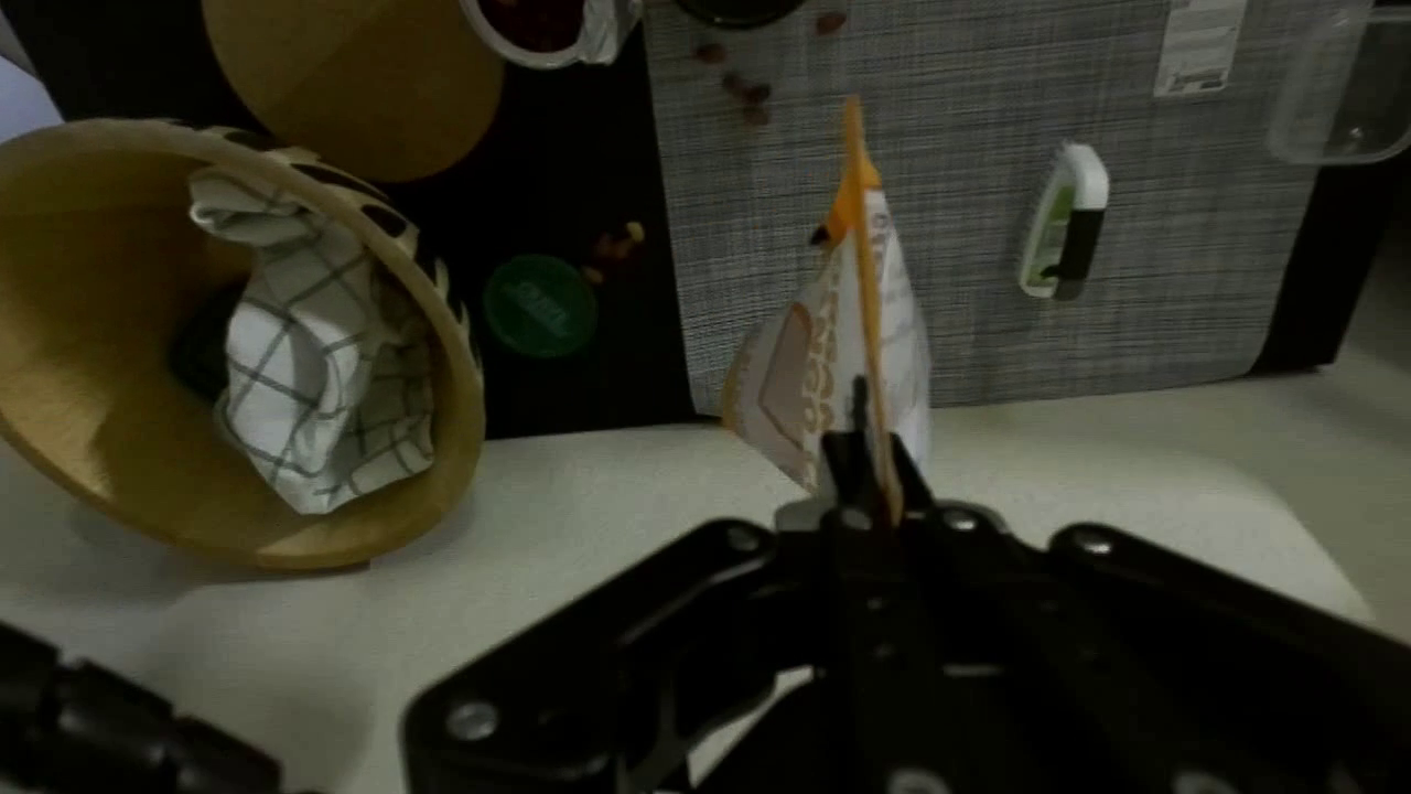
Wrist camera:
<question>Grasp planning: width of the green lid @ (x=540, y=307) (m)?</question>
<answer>0.088 m</answer>
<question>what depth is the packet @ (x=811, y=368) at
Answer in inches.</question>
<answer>7.1 in</answer>
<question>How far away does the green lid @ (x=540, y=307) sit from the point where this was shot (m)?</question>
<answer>0.616 m</answer>
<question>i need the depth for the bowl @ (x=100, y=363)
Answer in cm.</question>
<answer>53.6 cm</answer>
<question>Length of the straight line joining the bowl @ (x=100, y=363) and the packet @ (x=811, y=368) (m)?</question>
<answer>0.555 m</answer>
